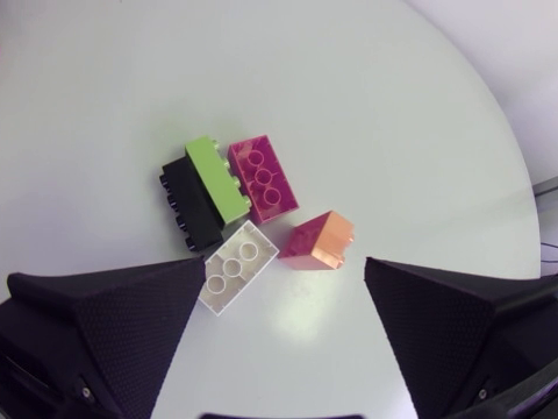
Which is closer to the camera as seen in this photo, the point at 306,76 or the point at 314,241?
the point at 314,241

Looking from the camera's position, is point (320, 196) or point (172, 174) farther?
point (320, 196)

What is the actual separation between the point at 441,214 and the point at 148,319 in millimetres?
306

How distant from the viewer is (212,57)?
230 millimetres

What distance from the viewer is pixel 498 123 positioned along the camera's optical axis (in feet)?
1.301

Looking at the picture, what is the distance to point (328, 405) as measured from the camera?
185 mm

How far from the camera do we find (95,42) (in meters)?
0.196

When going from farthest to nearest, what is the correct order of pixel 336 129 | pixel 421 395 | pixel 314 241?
pixel 336 129 > pixel 314 241 > pixel 421 395

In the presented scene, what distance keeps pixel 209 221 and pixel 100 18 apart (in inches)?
11.72

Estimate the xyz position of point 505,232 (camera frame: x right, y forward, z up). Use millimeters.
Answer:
(368, 315, -43)

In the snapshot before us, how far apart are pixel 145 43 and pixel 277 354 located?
1.046ft

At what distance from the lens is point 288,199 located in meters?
0.198

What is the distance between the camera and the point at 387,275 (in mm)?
94

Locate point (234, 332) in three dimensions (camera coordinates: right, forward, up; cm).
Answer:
(-3.4, 18.2, -9.2)

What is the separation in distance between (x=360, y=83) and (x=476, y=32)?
451mm

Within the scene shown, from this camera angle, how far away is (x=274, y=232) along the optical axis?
20.9cm

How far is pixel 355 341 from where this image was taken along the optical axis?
0.207m
